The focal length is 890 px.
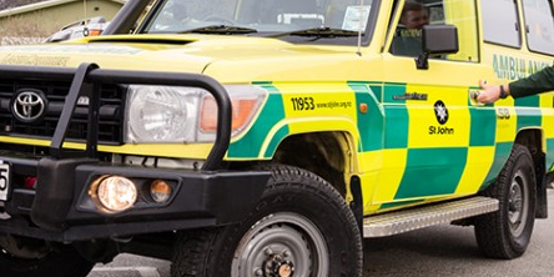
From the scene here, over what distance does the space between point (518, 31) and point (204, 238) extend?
392 centimetres

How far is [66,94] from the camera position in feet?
12.9

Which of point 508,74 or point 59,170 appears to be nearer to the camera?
point 59,170

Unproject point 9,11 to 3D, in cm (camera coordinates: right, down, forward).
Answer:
(-1338, -634, 4498)

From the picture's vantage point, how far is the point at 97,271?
19.9 ft

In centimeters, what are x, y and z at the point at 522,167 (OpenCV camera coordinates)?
(186, 22, 673)

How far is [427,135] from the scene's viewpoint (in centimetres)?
513

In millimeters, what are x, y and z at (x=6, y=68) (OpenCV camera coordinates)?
(-1193, -312, 3977)

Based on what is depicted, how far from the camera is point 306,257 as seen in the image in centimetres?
421

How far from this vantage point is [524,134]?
6878mm

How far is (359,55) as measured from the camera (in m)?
4.66

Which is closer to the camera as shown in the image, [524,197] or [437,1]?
[437,1]

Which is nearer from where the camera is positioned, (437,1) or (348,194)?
(348,194)

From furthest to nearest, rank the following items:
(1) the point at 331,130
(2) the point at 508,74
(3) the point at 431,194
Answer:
(2) the point at 508,74
(3) the point at 431,194
(1) the point at 331,130

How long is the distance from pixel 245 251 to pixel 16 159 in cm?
106

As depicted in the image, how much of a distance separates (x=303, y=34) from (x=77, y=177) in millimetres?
1787

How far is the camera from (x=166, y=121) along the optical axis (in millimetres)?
3787

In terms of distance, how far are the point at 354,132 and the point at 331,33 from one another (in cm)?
70

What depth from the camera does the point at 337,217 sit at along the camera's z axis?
4.17m

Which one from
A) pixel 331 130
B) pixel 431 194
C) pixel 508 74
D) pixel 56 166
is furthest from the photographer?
pixel 508 74

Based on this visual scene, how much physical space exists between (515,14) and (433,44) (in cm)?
231

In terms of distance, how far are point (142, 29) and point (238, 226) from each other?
2127 mm

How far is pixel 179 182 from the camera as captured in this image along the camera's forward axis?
360cm
